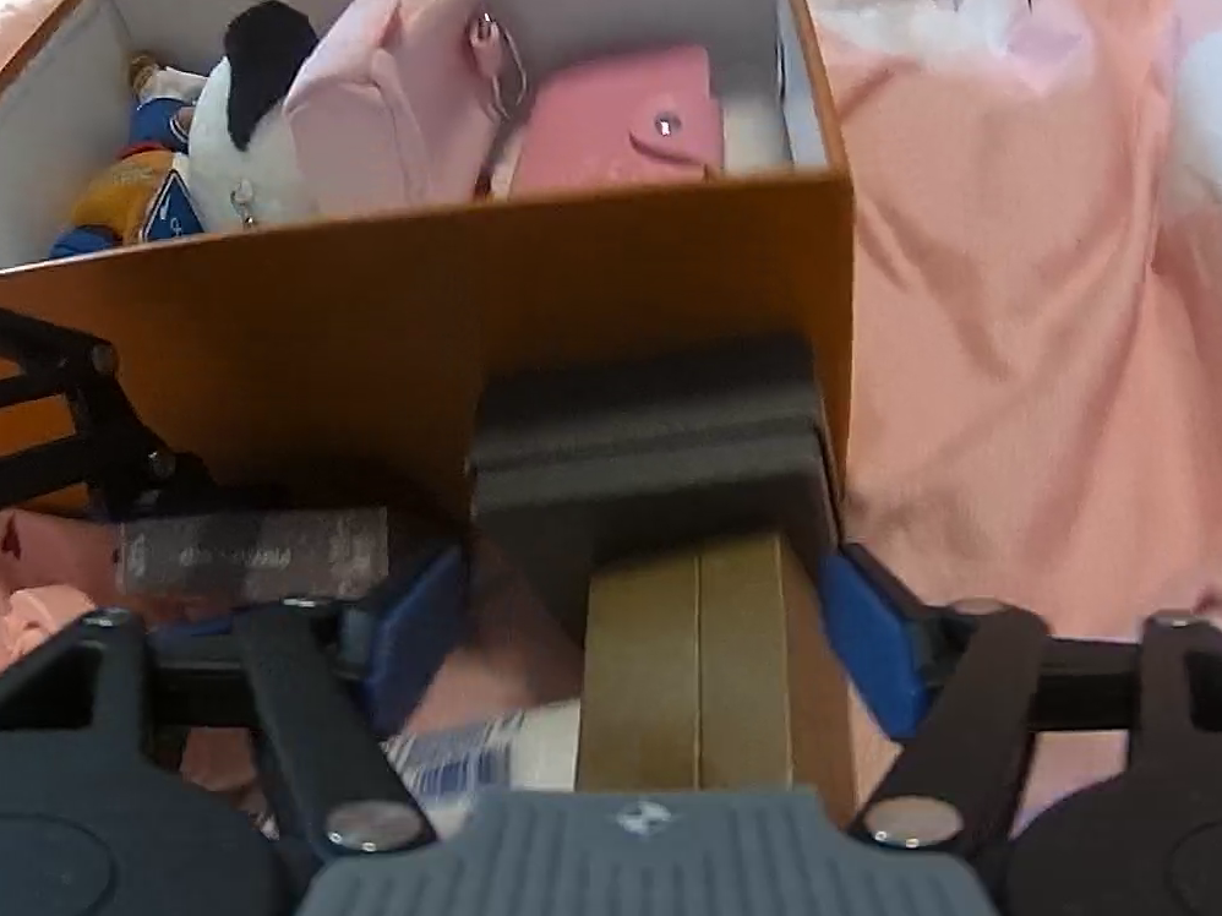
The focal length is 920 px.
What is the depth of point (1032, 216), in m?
0.289
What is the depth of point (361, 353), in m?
0.198
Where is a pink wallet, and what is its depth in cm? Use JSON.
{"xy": [625, 129], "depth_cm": 33.5}
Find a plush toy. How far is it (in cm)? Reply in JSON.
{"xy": [246, 119], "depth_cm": 29.1}
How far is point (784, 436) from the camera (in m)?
0.178
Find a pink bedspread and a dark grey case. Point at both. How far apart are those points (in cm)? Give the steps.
Pink bedspread: at (1211, 251), depth ≈ 24.5 cm
Dark grey case: at (648, 484), depth ≈ 17.9 cm
Gap in the image plane ≈ 18.3 cm
Depth gap = 24.5 - 17.9 = 6.6 cm
Total distance = sqrt(gap in the image plane^2 + depth gap^2) = sqrt(18.3^2 + 6.6^2) = 19.5 cm
